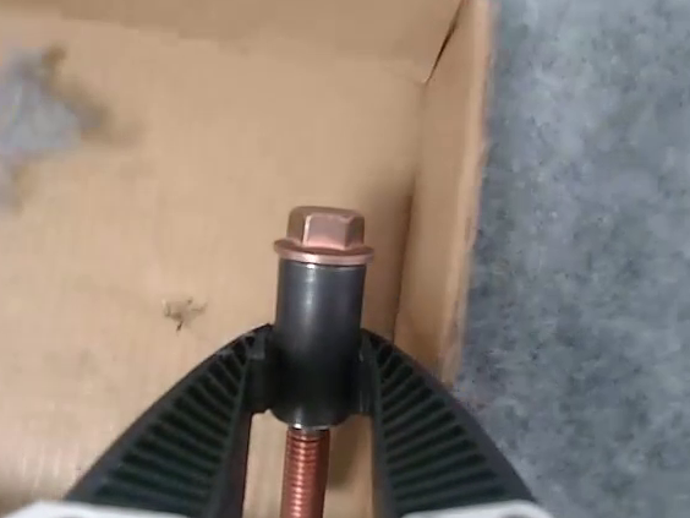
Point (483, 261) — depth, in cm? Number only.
15.3

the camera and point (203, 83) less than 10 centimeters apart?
No

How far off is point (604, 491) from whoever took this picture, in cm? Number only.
14.5

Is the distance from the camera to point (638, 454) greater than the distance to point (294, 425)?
Yes

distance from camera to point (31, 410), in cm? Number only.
14.9

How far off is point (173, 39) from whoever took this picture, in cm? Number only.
16.2

